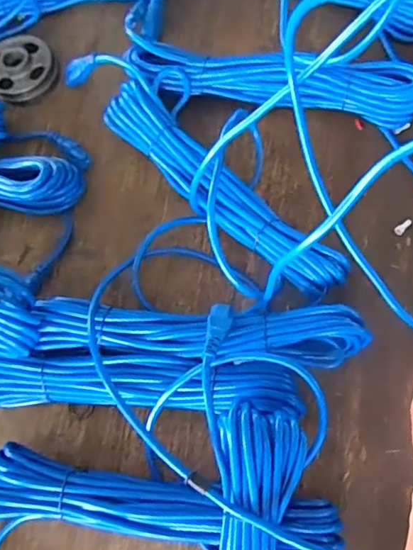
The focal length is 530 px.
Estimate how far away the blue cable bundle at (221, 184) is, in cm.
58.0
